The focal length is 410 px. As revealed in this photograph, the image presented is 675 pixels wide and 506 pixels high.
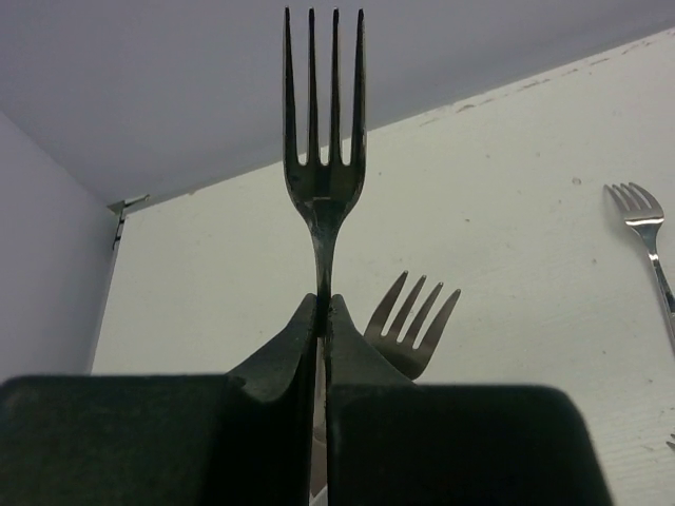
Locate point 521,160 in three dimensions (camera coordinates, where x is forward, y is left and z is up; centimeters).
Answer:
(38.1, -16.5, 8.9)

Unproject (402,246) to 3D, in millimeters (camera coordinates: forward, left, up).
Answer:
(362, -51, 9)

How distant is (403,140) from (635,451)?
1.090 feet

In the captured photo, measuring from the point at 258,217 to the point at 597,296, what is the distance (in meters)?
0.315

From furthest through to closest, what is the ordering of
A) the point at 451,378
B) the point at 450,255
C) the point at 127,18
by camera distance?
the point at 127,18 > the point at 450,255 > the point at 451,378

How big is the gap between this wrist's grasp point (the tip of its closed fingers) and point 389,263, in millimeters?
213

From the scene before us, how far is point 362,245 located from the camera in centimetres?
37.5

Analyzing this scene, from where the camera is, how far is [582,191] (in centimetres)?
34.3

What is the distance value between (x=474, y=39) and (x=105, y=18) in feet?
1.209

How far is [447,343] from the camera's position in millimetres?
300

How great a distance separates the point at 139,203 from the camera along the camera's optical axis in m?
0.529

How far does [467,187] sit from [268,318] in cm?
21.7

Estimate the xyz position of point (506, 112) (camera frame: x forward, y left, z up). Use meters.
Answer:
(0.424, -0.169, 0.150)

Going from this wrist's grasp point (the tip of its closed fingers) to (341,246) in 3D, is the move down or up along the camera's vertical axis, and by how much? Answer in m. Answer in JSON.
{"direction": "up", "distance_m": 0.034}

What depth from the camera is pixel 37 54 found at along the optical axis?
38.9 centimetres

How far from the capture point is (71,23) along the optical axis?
374 mm

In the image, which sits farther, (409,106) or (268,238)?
(409,106)

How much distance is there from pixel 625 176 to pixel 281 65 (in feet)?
1.129

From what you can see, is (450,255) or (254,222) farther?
(254,222)

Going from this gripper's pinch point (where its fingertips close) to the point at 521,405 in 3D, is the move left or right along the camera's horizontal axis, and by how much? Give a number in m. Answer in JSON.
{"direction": "right", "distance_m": 0.023}

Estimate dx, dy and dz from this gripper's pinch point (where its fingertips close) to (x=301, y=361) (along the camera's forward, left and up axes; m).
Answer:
(-0.059, 0.001, 0.002)

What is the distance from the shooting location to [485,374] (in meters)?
0.280

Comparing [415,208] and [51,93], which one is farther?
[51,93]

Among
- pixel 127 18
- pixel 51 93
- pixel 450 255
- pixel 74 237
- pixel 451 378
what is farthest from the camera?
pixel 74 237

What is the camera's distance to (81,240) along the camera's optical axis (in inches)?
18.94

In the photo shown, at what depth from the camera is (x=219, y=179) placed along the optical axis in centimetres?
49.6

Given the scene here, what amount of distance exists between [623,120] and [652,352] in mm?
228
